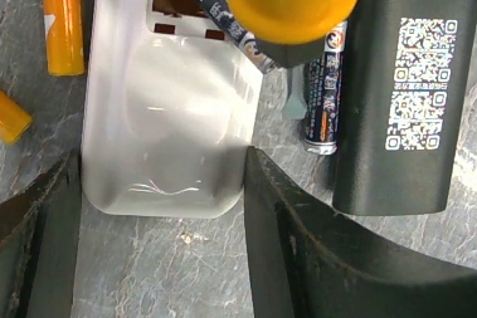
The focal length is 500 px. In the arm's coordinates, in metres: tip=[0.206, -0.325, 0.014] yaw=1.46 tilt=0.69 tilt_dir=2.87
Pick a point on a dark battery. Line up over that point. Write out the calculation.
Dark battery: pixel (324, 73)
Spot straight below the gripper: (163, 164)
Gap right in the picture ≈ 0.048 m
Gap up in the picture ≈ 0.028 m
Picture right, in the arm's axes = (cos(yaw), sin(yaw)) = (cos(1.46), sin(1.46)) = (0.111, 0.994)
Picture up, in the arm's axes = (-sin(yaw), cos(yaw)) = (-0.994, 0.111)
Move = gap right * picture right + gap up * picture up = 0.048 * (0.111, 0.994) + 0.028 * (-0.994, 0.111) = (-0.023, 0.051) m
New position = tip + move = (0.206, -0.325) + (-0.023, 0.051) = (0.183, -0.274) m
Distance to move = sqrt((-0.023)^2 + 0.051^2) = 0.056 m
Lined up already (within 0.02 m)? 0.056 >= 0.02, so no
